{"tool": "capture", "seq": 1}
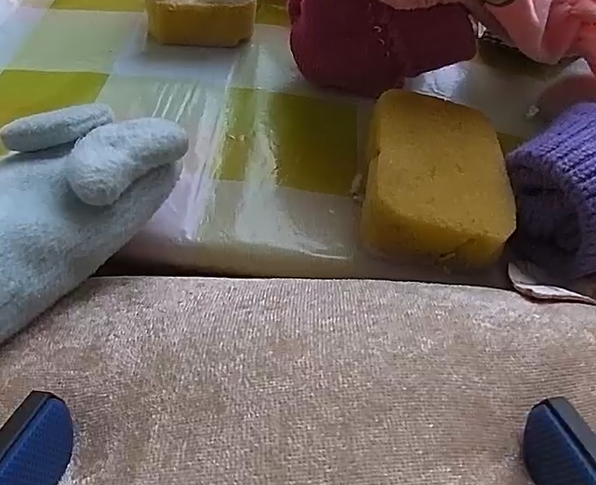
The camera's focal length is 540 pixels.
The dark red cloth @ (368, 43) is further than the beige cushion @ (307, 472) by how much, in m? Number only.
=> 0.108
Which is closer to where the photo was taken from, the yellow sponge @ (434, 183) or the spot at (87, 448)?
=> spot at (87, 448)
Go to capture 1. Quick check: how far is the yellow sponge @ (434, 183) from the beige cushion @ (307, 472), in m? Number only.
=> 0.106
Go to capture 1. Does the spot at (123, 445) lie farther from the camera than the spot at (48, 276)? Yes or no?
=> No.
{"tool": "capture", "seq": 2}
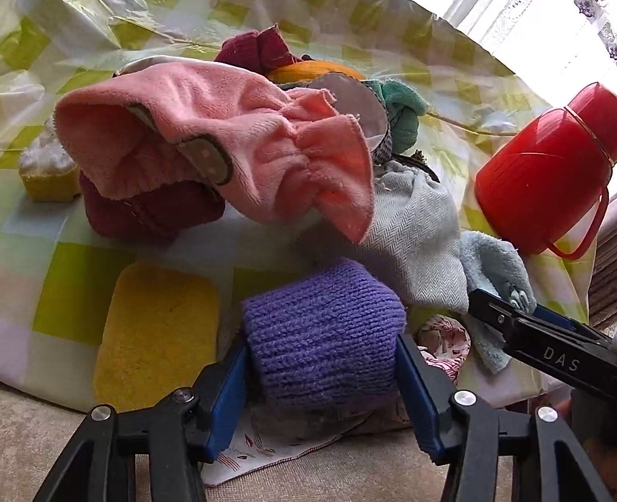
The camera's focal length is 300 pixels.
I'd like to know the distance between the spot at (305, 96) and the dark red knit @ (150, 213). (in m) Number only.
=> 0.094
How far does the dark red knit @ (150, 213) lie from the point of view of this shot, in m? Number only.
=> 0.122
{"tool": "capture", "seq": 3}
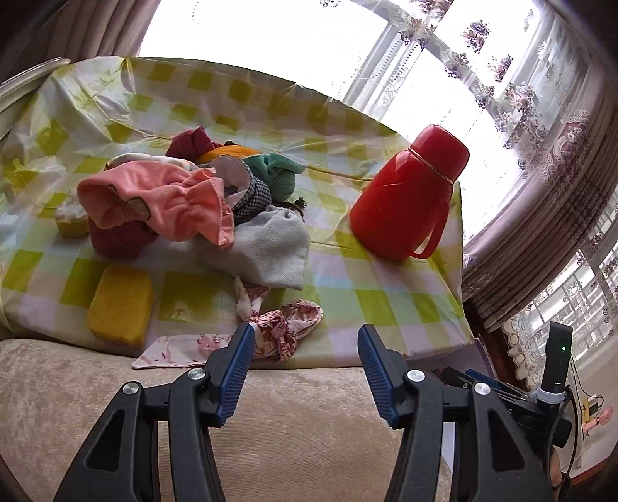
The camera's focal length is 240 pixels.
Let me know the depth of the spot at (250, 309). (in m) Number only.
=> 0.203
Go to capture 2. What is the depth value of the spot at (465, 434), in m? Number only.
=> 0.058
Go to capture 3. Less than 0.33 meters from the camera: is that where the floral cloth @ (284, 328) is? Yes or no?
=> Yes.
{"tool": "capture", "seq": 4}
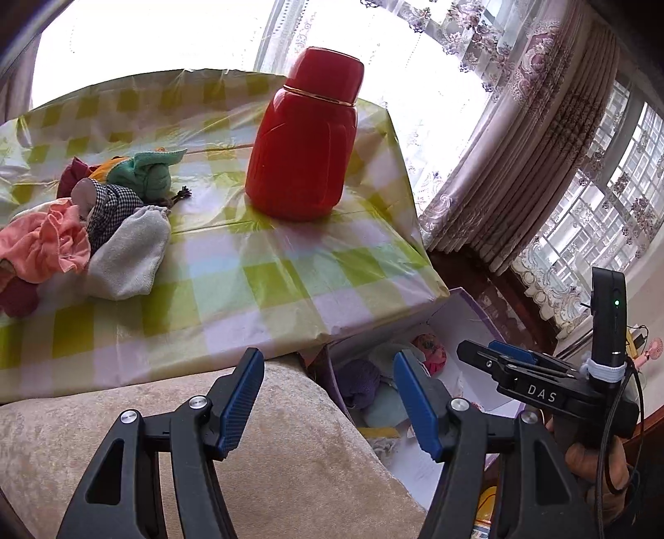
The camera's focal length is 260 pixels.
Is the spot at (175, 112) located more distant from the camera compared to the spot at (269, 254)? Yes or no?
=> Yes.
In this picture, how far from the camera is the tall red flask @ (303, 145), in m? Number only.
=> 0.258
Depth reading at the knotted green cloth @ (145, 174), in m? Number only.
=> 0.248
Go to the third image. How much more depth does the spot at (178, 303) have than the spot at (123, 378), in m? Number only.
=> 0.087
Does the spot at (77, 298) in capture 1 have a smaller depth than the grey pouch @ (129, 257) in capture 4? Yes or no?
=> Yes.
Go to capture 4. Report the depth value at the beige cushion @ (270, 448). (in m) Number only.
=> 0.126
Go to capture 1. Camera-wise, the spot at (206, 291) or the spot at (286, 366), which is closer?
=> spot at (286, 366)
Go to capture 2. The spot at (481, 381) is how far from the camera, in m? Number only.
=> 0.178
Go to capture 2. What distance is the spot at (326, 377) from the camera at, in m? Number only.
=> 0.098
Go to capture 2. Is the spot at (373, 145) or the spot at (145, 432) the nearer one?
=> spot at (145, 432)
